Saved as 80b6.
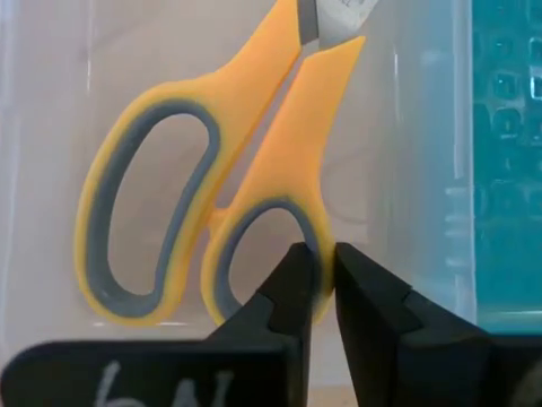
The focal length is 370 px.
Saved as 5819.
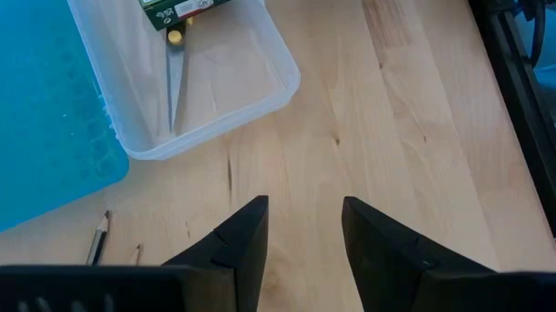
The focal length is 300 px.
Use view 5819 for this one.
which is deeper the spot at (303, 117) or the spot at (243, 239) The spot at (303, 117).
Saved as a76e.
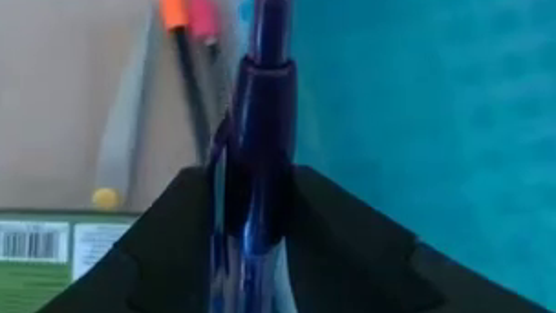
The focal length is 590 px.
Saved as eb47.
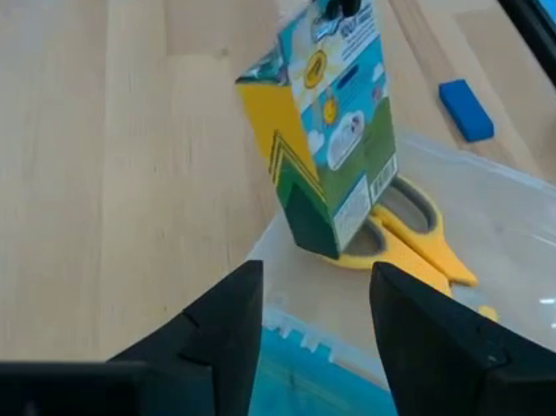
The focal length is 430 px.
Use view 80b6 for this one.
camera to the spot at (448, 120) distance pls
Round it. About 6 inches.
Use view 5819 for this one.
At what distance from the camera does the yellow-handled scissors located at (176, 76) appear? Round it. About 10 inches.
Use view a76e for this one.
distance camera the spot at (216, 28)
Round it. About 9 inches.
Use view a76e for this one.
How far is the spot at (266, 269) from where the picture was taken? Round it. About 4 inches.
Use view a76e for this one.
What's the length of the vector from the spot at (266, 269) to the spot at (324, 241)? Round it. About 1 inch.
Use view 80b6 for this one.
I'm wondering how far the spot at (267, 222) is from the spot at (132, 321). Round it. About 2 inches.
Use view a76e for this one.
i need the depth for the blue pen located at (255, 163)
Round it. About 4 inches.
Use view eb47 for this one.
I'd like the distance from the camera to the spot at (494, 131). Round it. About 11 inches.
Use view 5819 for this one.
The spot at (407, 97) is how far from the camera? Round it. About 9 inches.
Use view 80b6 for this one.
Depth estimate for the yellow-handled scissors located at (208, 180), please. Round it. About 4 inches.
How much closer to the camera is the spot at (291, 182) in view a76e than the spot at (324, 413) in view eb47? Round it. 4 inches.
